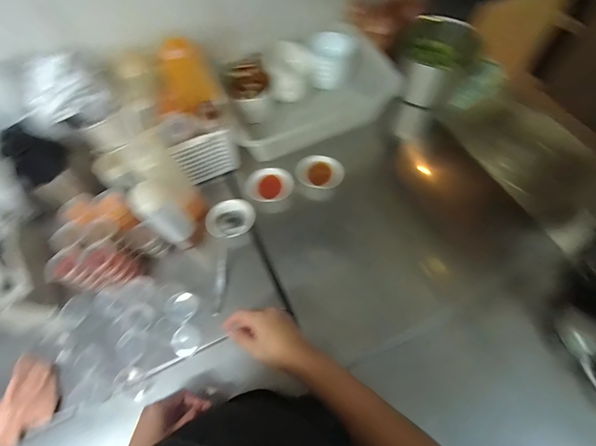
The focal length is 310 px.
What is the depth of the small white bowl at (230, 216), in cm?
66.0
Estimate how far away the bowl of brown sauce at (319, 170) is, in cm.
69.7
